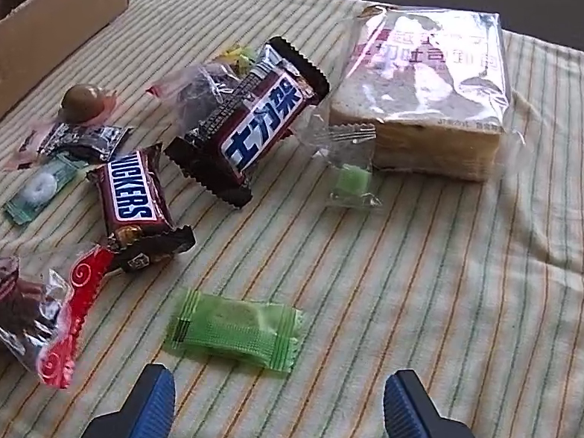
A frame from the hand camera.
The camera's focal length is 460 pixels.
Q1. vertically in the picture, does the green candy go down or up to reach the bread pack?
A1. Up.

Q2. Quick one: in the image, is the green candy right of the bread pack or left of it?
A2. Left.

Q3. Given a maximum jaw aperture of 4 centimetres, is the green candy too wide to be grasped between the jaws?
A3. No.

